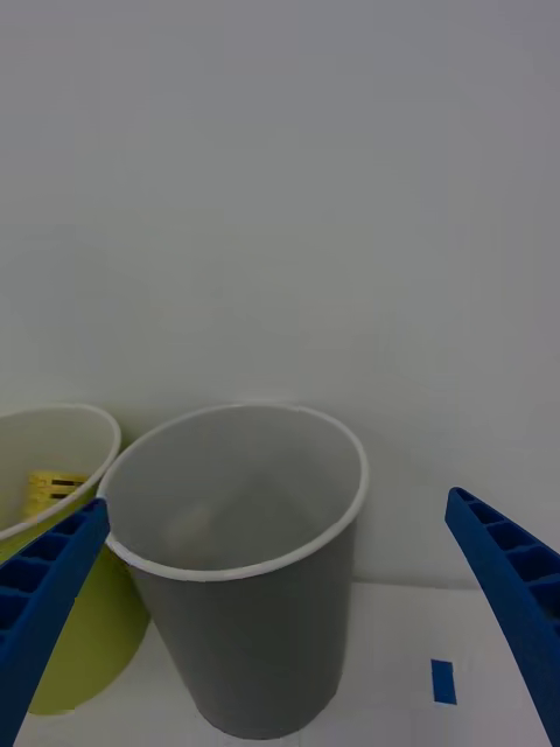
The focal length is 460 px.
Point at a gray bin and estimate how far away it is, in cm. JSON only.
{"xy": [251, 584], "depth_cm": 27.2}
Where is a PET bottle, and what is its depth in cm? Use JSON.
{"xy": [48, 483], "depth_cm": 46.9}
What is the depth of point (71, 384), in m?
0.477
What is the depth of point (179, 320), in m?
0.423
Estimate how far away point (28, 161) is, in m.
0.388
